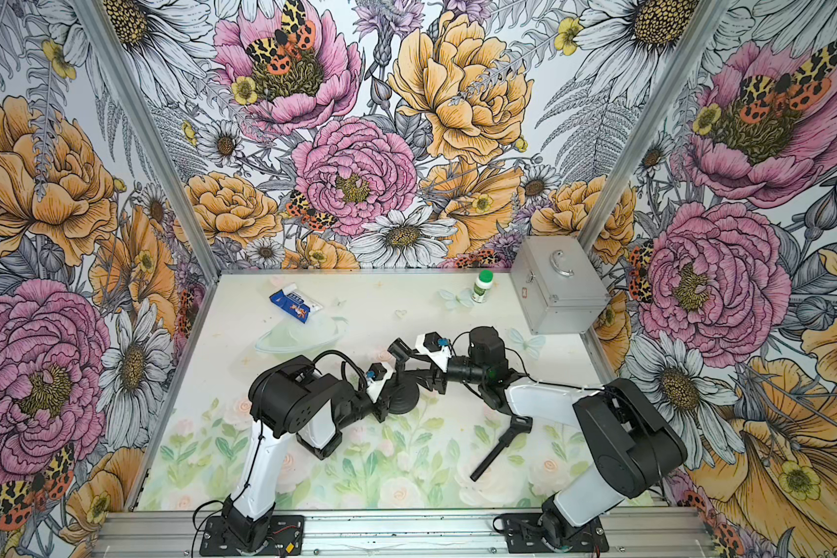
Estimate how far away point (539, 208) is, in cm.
109.4
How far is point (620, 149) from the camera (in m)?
0.961
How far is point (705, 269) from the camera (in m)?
0.760
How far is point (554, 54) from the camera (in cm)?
80.0
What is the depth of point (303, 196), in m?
1.056
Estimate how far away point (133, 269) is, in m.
0.868
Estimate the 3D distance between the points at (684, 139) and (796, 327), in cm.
44.8
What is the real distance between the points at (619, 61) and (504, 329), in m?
0.682
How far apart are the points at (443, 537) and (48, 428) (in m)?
0.762
